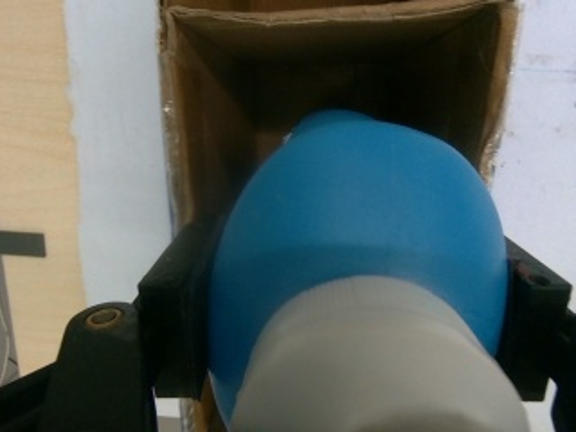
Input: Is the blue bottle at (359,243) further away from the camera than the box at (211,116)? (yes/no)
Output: No
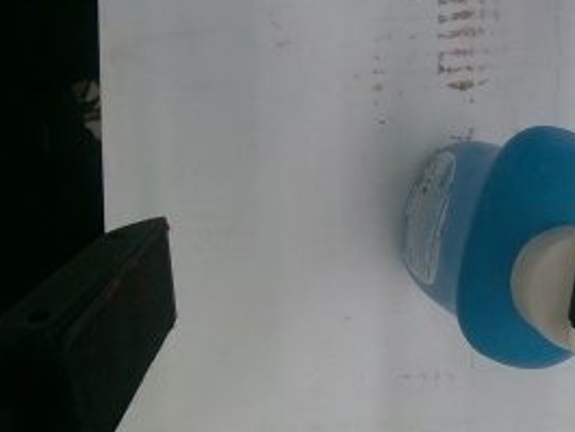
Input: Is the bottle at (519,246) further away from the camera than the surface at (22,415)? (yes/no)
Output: Yes
